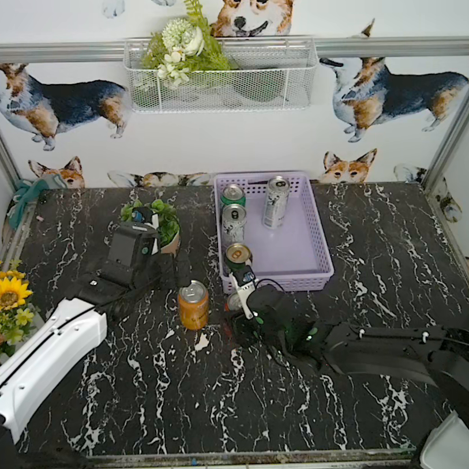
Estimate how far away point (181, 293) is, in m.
0.893
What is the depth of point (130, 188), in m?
1.254
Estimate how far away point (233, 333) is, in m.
0.821
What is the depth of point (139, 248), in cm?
63.9
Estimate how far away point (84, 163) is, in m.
1.215
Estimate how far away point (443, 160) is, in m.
1.183
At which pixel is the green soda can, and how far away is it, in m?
(232, 193), 1.074 m
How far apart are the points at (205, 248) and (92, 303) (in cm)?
56.4
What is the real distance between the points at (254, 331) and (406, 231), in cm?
59.3
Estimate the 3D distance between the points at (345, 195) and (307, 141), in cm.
19.2
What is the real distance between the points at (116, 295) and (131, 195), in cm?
67.9
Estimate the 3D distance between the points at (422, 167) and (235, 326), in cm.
80.9
